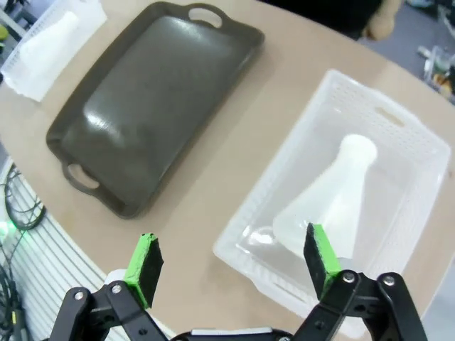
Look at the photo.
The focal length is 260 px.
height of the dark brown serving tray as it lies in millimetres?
In this pose, the height of the dark brown serving tray is 25 mm.
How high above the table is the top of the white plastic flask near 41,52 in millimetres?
Measured up from the table, the highest point of the white plastic flask near 41,52 is at 88 mm.
